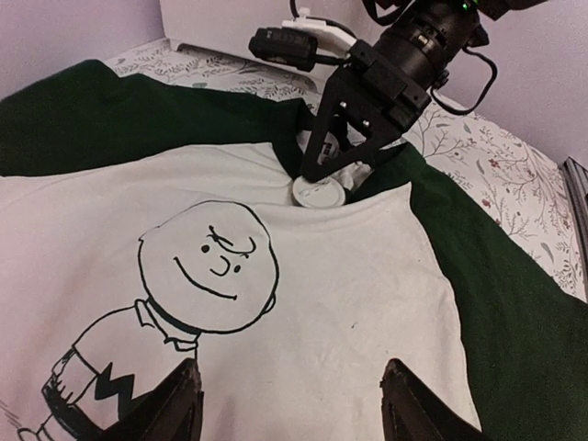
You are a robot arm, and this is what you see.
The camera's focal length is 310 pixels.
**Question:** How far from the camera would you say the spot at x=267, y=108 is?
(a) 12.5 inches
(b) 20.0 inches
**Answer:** a

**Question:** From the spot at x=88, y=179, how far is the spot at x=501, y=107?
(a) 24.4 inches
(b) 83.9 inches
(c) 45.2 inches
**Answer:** a

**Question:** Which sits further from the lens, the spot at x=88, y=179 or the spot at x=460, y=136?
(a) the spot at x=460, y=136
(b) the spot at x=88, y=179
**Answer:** a

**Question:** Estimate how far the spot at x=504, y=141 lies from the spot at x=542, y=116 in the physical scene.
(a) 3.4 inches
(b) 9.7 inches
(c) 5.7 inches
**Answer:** c

